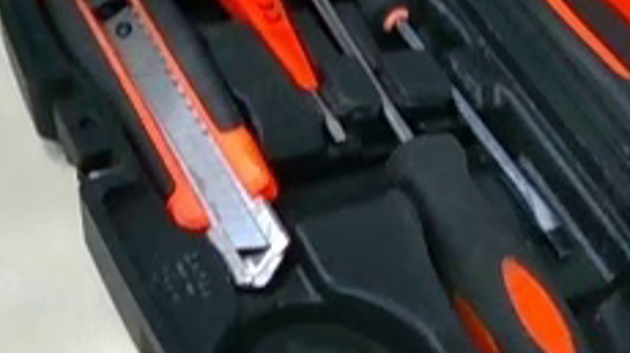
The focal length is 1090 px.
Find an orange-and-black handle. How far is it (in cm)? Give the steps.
Position in the image: (521, 327)
Opposite edges: (458, 312), (535, 263)
Size in pixels = √((535 - 458)² + (312 - 263)²) = 91 px
True size ≈ 2.4 cm
Distance = focal length × true size / size in pixels = 1090 × 2.4 / 91 = 28.7 cm
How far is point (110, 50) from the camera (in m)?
0.30
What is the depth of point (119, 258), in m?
0.25
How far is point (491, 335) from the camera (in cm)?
26.5
